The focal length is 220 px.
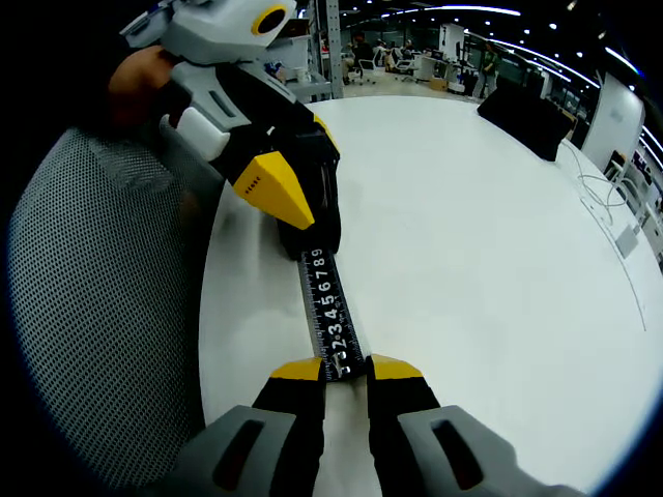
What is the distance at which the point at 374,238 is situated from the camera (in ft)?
0.586

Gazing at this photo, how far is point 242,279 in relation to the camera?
0.540 ft

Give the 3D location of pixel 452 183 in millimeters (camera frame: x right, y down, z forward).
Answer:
(128, -82, 217)

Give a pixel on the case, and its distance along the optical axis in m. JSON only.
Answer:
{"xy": [327, 220], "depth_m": 0.148}

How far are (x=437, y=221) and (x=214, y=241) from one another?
21.2 centimetres

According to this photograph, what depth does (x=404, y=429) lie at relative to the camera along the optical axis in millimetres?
49

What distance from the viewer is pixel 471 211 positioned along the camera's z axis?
0.191 m

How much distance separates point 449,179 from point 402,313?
173 millimetres

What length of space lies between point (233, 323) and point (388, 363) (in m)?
0.113

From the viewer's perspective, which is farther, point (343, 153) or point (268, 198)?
point (343, 153)

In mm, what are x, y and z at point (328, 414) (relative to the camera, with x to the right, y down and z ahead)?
(-6, 95, 106)

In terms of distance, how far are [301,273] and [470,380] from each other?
14.1 cm

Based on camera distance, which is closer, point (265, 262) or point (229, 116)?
point (229, 116)

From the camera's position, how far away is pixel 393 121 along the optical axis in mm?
325

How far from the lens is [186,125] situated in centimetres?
8.0

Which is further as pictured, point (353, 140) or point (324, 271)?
point (353, 140)

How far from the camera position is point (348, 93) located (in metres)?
2.686

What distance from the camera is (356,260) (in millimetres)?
167
